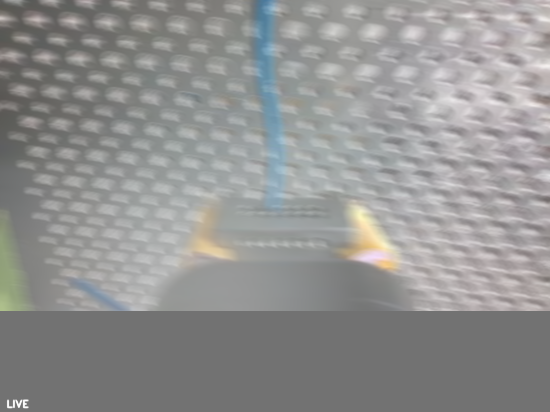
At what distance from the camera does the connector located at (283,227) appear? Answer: ~4.5 in.
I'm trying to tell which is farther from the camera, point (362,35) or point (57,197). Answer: Point (57,197).
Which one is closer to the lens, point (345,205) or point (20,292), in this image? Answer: Point (345,205).
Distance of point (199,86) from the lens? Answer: ~8.7 in.
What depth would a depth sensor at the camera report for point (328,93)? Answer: ~8.5 in.
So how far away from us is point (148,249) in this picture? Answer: ~11.0 in.
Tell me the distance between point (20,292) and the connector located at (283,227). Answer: ~11.6 in.
